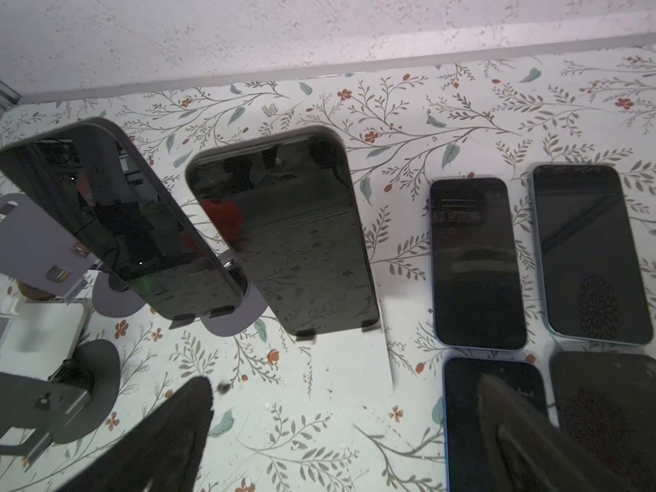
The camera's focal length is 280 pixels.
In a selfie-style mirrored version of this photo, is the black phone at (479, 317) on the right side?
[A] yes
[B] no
[B]
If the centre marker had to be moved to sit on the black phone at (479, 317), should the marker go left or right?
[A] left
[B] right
[B]
